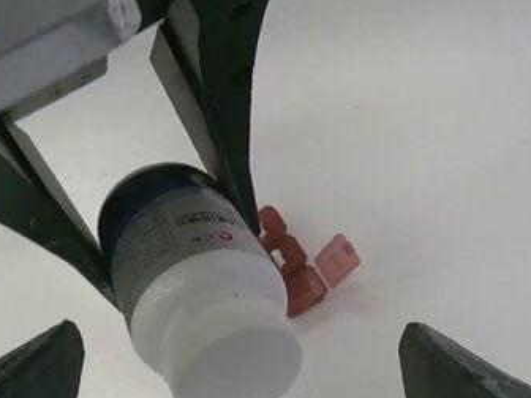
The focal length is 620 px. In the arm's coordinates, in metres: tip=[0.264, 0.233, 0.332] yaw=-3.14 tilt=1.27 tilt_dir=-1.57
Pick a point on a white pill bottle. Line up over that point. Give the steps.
White pill bottle: at (199, 289)
Going straight down, the gripper lands at: (242, 357)
Error right in the image: about -0.012 m
Error up in the image: about 0.018 m
Image right, in the arm's axes = (cos(yaw), sin(yaw)) = (cos(-3.14), sin(-3.14)) = (-1.000, -0.002)
Image up, in the arm's axes = (-sin(yaw), cos(yaw)) = (0.002, -1.000)
Move = error right * image right + error up * image up = -0.012 * (-1.000, -0.002) + 0.018 * (0.002, -1.000) = (0.012, -0.018) m
New position = tip + move = (0.264, 0.233) + (0.012, -0.018) = (0.276, 0.215) m
Length of the move = sqrt(0.012^2 + (-0.018)^2) = 0.022 m
Lined up before moving (within 0.02 m)? 0.022 >= 0.02, so no
